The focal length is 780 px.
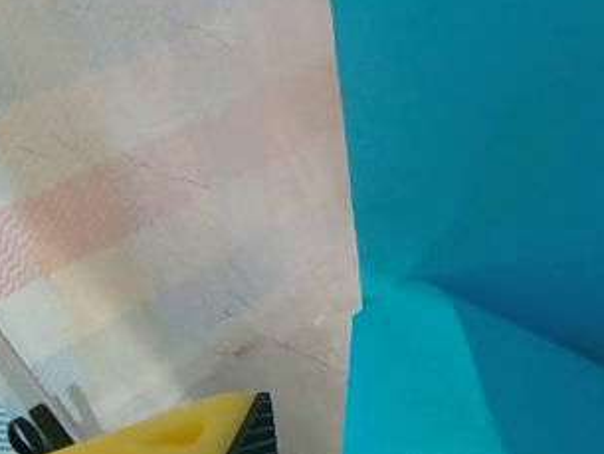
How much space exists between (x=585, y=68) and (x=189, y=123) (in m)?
0.091

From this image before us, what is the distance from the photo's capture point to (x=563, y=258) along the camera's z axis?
0.075 metres

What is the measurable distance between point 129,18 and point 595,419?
104mm

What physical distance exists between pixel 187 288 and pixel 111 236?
1.64 inches

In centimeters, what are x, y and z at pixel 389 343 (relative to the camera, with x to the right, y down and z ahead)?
(1.1, 1.5, 10.1)

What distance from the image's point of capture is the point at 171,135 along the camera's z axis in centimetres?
15.1

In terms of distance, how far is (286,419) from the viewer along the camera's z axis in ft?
0.569

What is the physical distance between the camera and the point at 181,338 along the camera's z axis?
21.0 cm

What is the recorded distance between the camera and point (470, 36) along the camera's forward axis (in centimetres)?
7.1

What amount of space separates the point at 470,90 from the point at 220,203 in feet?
0.260

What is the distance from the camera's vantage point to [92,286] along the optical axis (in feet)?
0.866

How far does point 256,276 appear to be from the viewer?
14.9 centimetres

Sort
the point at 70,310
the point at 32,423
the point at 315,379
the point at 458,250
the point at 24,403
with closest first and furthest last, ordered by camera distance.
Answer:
the point at 458,250
the point at 315,379
the point at 70,310
the point at 32,423
the point at 24,403

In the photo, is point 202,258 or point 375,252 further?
point 202,258

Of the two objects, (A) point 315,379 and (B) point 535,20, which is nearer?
(B) point 535,20

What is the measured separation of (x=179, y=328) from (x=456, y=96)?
0.473 feet

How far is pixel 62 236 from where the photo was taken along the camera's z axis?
26.5 cm

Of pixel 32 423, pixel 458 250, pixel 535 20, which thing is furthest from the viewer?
pixel 32 423

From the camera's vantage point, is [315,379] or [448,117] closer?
[448,117]

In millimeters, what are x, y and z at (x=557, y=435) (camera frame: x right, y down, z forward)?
(25, 20, 77)

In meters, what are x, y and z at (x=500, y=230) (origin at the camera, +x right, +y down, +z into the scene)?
(0.021, 0.000, 0.081)

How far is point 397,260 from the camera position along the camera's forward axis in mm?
100

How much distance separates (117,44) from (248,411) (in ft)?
0.294
